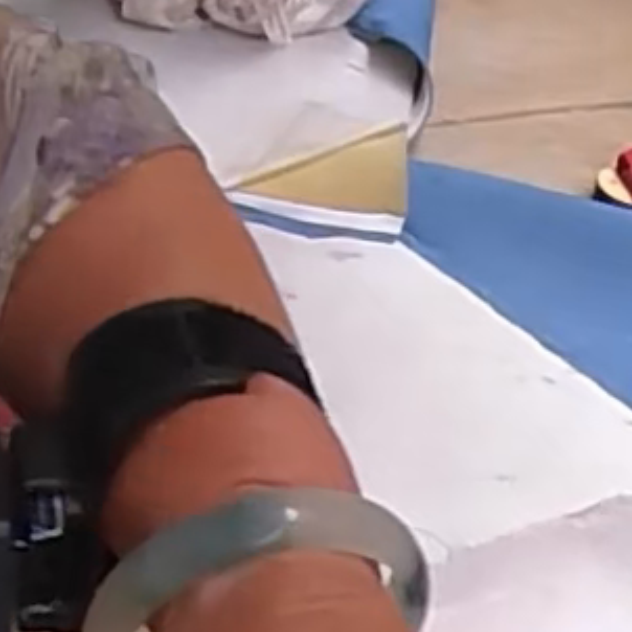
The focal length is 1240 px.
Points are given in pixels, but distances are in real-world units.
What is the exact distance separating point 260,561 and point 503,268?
50.03 inches

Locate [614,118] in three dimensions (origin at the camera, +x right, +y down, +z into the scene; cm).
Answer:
(41.0, -27.1, 172.3)

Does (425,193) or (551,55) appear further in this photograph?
(551,55)

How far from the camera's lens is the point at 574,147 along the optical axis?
1.67 meters

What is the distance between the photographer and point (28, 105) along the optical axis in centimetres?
30.0

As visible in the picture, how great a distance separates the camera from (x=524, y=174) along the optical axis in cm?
163.0

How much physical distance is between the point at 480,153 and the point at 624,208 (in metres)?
0.24

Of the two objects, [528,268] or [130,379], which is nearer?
[130,379]

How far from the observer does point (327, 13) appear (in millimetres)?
1801

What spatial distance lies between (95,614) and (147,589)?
1.3cm

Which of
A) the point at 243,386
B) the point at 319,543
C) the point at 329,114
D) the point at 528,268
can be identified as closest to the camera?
the point at 319,543

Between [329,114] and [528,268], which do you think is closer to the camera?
[528,268]

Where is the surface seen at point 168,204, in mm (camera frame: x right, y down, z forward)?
(-35, -27, 297)

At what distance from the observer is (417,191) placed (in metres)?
1.52

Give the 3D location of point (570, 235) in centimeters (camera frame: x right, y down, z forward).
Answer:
(30.0, -9.5, 147.6)

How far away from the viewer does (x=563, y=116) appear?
1.72 meters

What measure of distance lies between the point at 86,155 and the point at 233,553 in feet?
0.42

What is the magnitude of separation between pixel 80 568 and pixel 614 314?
47.82 inches

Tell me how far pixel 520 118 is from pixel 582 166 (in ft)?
0.46

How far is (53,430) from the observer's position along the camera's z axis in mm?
265

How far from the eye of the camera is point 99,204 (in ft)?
0.97

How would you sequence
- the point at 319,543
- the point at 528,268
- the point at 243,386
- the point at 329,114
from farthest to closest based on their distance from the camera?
the point at 329,114 > the point at 528,268 > the point at 243,386 > the point at 319,543

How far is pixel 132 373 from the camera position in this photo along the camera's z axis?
255 mm
